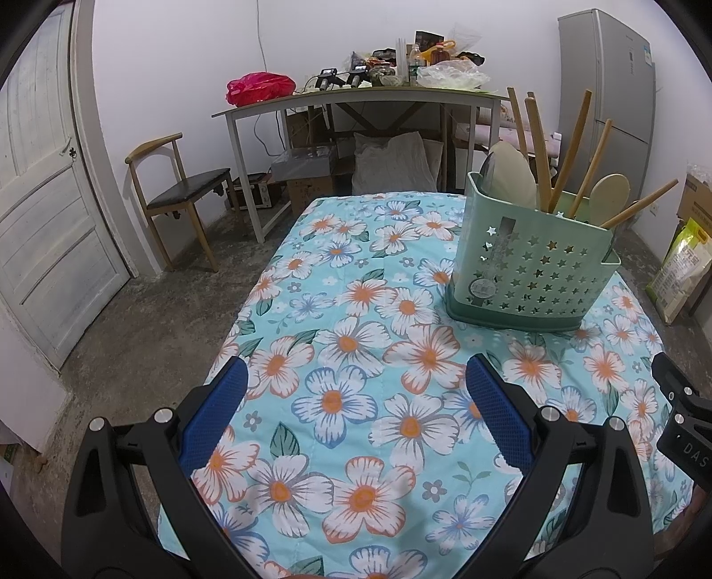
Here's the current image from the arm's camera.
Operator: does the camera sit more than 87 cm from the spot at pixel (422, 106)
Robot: Yes
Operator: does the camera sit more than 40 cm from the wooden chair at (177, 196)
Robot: Yes
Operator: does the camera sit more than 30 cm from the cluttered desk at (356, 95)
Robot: Yes
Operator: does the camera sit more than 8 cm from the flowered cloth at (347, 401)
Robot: Yes
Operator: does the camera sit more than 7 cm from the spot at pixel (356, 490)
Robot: Yes
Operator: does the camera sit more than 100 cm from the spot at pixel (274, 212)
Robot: Yes
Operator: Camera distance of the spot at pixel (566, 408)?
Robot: ~17.5 cm
